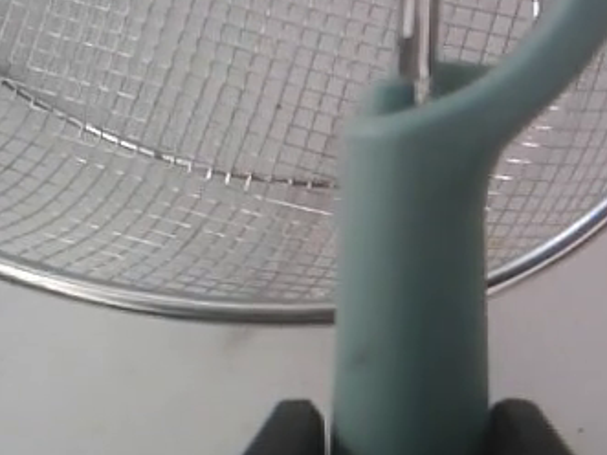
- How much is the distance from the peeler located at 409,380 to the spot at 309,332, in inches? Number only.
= 7.1
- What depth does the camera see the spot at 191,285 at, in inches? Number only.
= 11.5
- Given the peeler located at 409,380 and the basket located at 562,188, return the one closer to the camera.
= peeler
